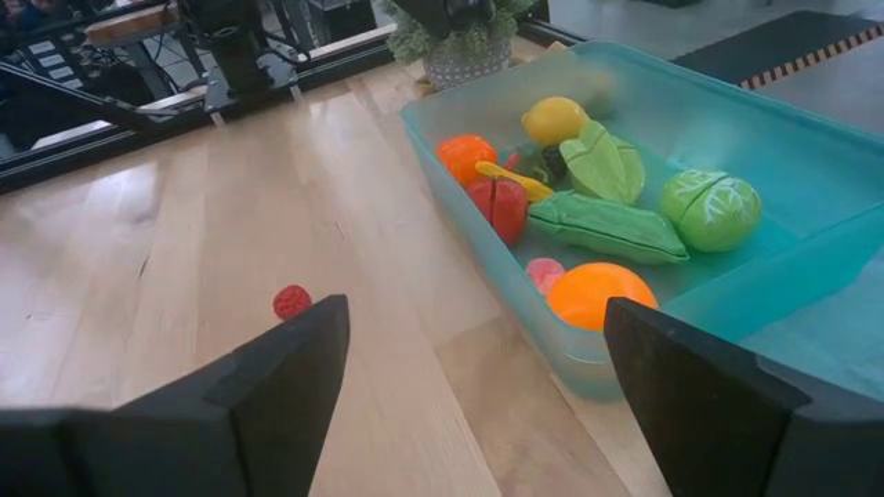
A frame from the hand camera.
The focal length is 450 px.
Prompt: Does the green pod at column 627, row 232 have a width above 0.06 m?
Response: nope

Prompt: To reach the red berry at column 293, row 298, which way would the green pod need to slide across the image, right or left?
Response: left

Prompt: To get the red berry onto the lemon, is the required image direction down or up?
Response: up

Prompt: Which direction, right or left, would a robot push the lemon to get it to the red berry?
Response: left

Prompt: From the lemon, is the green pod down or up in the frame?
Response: down

